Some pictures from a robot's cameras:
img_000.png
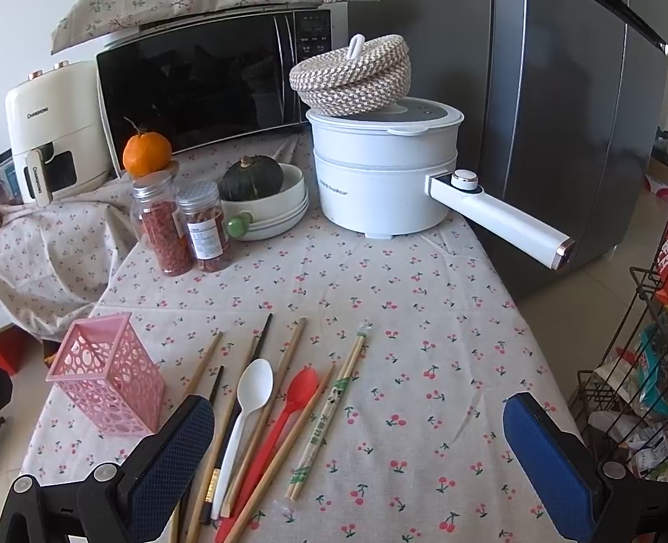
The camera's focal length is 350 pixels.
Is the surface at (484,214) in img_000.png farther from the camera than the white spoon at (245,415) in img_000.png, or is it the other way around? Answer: the surface at (484,214) in img_000.png
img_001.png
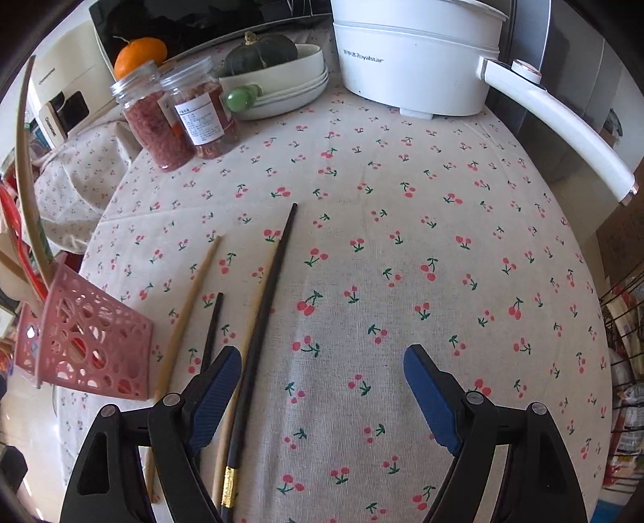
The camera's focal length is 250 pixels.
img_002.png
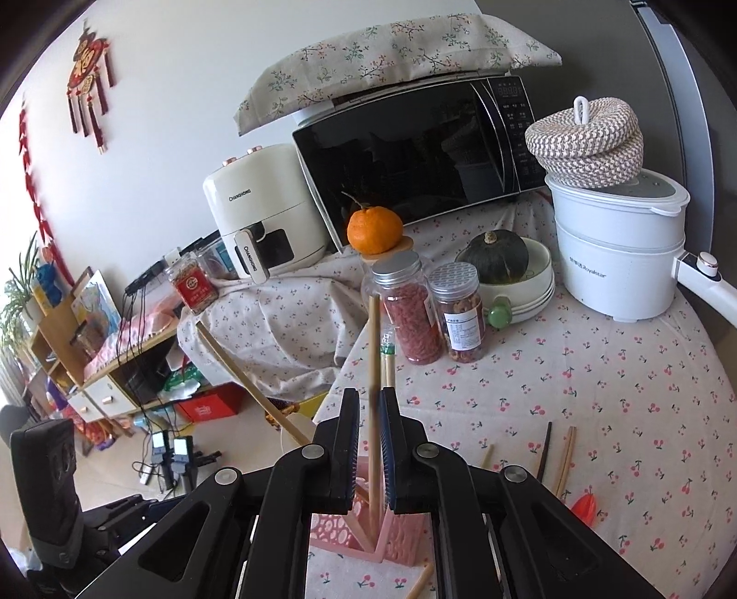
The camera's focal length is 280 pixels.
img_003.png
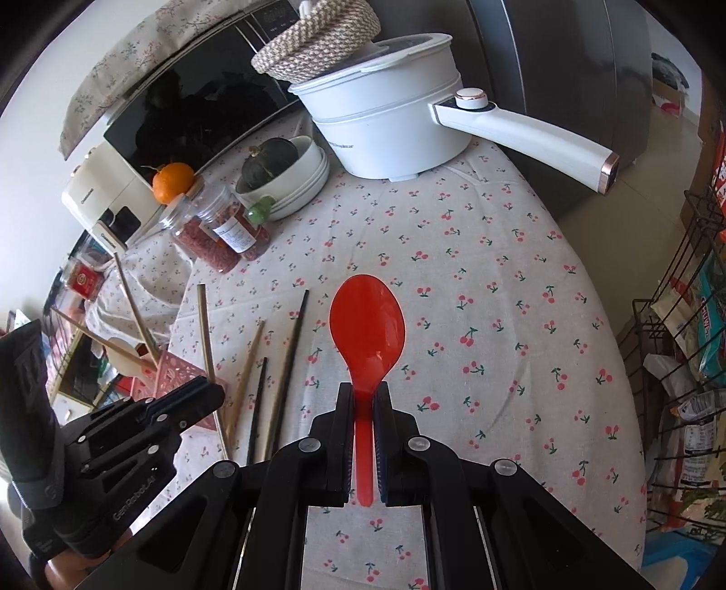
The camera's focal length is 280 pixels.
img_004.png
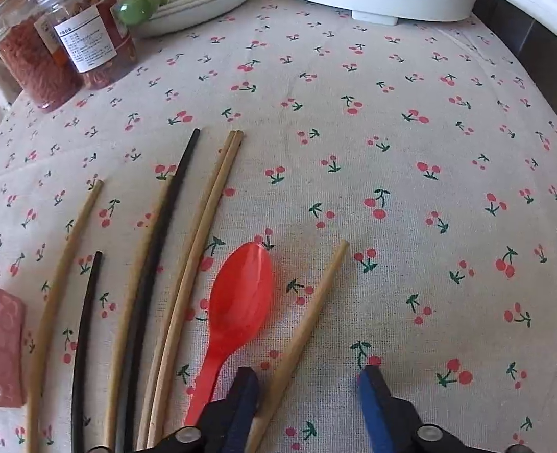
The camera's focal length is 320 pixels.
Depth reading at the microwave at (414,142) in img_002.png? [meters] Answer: 0.413 m
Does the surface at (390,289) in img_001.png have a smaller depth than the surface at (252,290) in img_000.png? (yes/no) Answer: yes
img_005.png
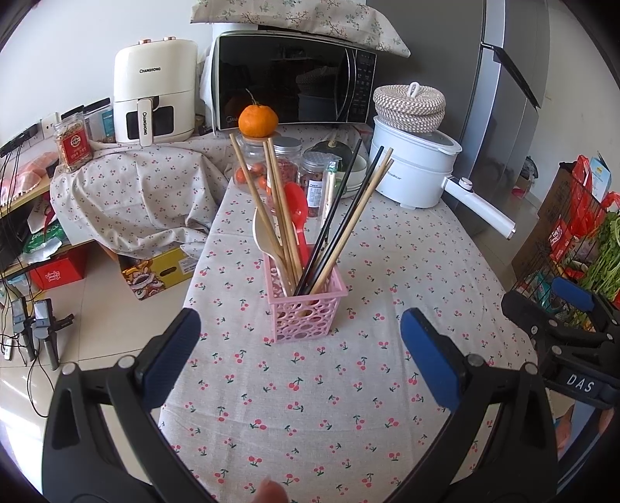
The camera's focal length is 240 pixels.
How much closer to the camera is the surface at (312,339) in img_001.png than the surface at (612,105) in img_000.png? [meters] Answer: 0.399 m
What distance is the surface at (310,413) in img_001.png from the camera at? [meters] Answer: 0.130 m
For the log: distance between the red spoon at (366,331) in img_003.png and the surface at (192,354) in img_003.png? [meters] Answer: 0.353 m
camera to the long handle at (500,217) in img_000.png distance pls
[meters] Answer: 0.368 m
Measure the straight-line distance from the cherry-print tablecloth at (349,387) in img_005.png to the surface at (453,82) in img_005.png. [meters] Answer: 0.789 m
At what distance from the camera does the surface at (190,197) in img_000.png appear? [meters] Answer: 0.419 m
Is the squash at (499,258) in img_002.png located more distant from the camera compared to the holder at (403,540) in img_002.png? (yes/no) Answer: yes
